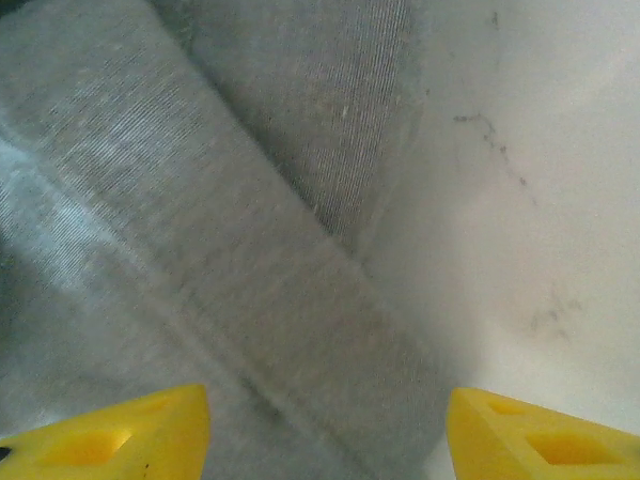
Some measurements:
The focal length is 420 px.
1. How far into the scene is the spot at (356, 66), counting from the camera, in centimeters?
9.6
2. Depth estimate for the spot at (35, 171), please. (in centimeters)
9.8
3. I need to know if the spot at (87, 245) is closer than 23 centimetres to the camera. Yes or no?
yes
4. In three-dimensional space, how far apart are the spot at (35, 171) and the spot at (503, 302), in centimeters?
11.7
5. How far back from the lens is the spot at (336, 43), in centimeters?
9.5
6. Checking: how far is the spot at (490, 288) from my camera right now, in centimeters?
10.7
